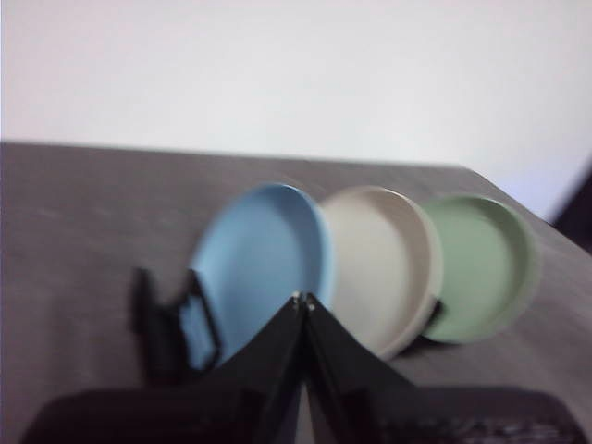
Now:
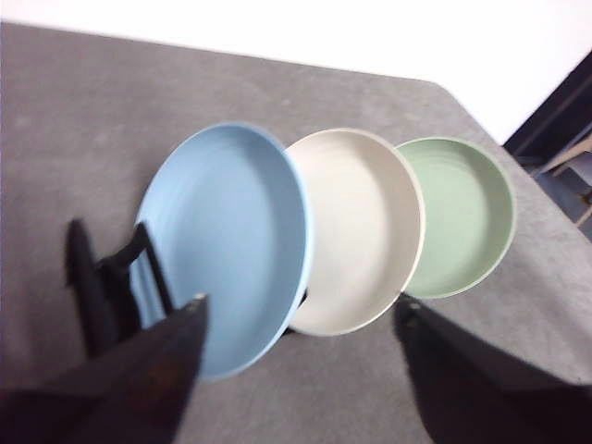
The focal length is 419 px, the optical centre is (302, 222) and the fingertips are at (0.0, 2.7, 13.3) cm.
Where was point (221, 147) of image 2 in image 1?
[258, 206]
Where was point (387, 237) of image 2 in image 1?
[408, 273]
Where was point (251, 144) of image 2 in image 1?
[282, 200]
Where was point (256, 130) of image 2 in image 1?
[286, 186]
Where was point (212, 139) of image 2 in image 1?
[250, 200]
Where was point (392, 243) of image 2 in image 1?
[414, 278]
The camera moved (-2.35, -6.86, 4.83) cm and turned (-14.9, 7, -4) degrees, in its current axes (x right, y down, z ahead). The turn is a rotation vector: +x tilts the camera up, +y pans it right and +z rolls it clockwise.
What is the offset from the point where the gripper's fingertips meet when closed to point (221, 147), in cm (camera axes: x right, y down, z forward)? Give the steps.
Match in image 1: (258, 206)
Lens distortion: small
Corrected for the turn = (258, 206) rotated by (14.9, -7, 4) degrees = (207, 86)
Disparity in y = 86 - 147 = -61 px
Pixels from centre = 86 - 222 = -136 px
Depth = (focal length × move down - pixels from centre × move ahead) / disparity = (419 × (-6.86) - (-136) × 4.83) / (-61) = (-2874.34 - (-656.88)) / (-61) = -2217.46 / (-61) = 36.4 cm
Right of the camera = (x - centre x) × depth / focal length = (221 - 302) × 36.4 / 419 = -7.0 cm
Down from the camera = (y - centre y) × depth / focal length = (147 - 222) × 36.4 / 419 = -6.5 cm
Offset = (right, down, depth) - fingertips = (-7.0, -6.5, 36.4) - (0.0, 2.7, 13.3) = (-7.0, -9.2, 23.1) cm
If I closed now, would that point be between the fingertips? no
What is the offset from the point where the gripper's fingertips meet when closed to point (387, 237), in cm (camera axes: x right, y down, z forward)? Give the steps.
Match in image 1: (408, 273)
Lens distortion: small
Corrected for the turn = (408, 273) rotated by (14.9, -7, 4) degrees = (355, 169)
Disparity in y = 169 - 237 = -68 px
Pixels from centre = 169 - 222 = -53 px
Depth = (focal length × move down - pixels from centre × move ahead) / disparity = (419 × (-6.86) - (-53) × 4.83) / (-68) = (-2874.34 - (-255.99)) / (-68) = -2618.35 / (-68) = 38.5 cm
Right of the camera = (x - centre x) × depth / focal length = (387 - 302) × 38.5 / 419 = 7.8 cm
Down from the camera = (y - centre y) × depth / focal length = (237 - 222) × 38.5 / 419 = 1.4 cm
Offset = (right, down, depth) - fingertips = (7.8, 1.4, 38.5) - (0.0, 2.7, 13.3) = (7.8, -1.3, 25.2) cm
If I closed now, would that point be between the fingertips? no
